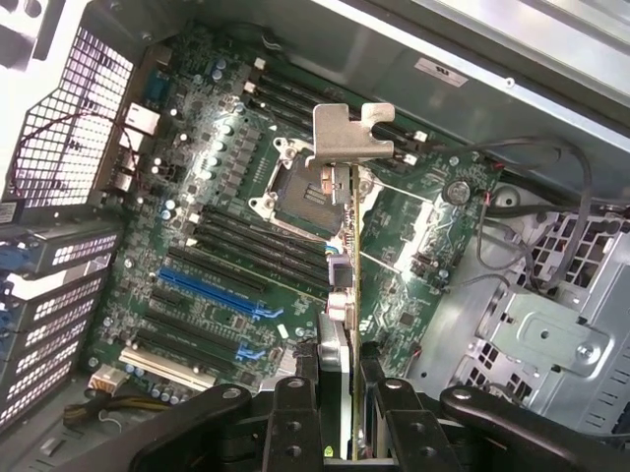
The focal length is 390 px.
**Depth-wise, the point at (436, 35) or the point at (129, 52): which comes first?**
The point at (436, 35)

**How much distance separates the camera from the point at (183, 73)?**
Around 12.6 inches

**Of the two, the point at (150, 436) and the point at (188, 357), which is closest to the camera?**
The point at (150, 436)

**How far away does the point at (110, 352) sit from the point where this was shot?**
Around 13.9 inches

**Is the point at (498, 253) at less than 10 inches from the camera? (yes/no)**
No

